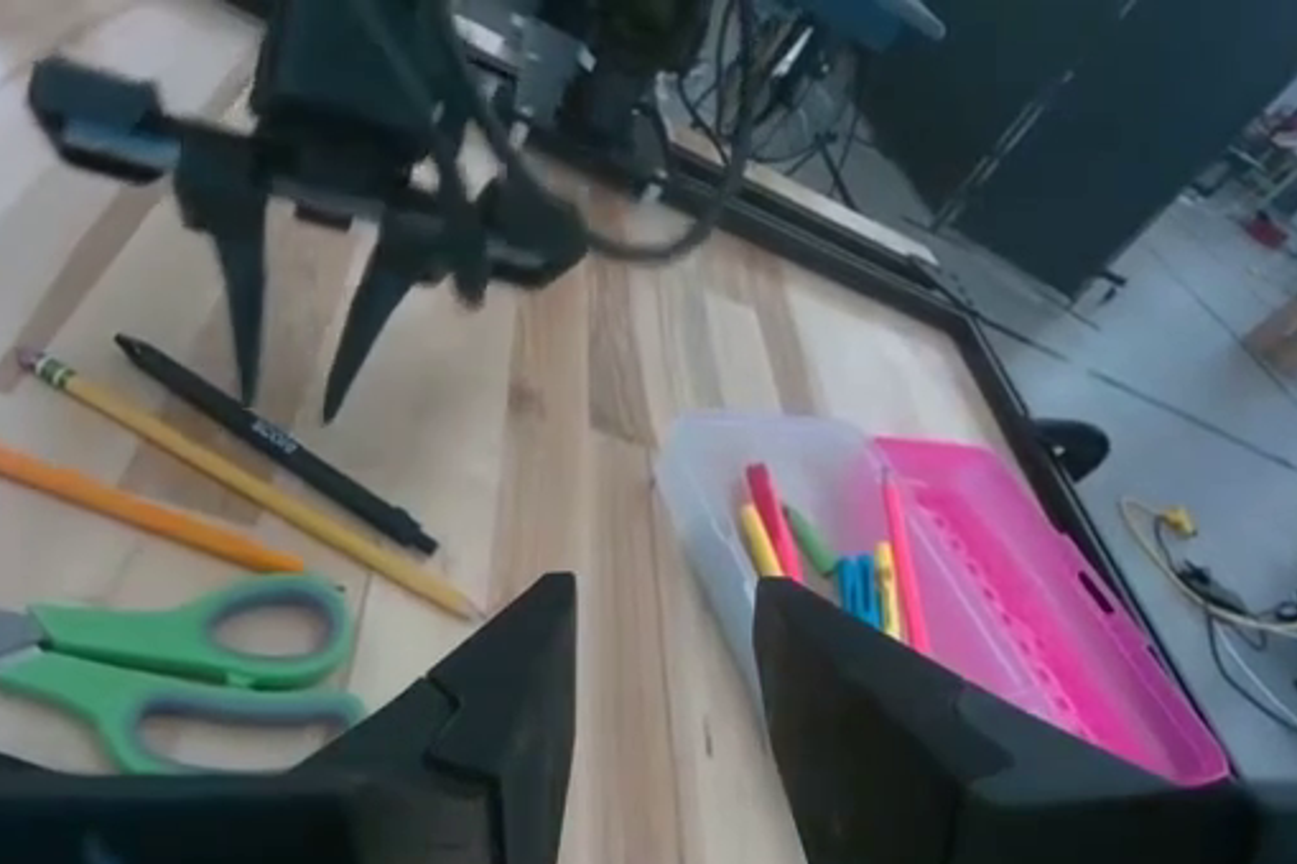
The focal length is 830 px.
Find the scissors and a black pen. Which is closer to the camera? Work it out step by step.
Scissors: pixel (121, 666), depth: about 23.7 cm
Black pen: pixel (217, 406), depth: about 31.1 cm
Depths: 23.7 < 31.1
Closer: scissors
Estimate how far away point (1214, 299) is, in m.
4.840
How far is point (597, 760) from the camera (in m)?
0.290
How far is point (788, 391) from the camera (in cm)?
52.7
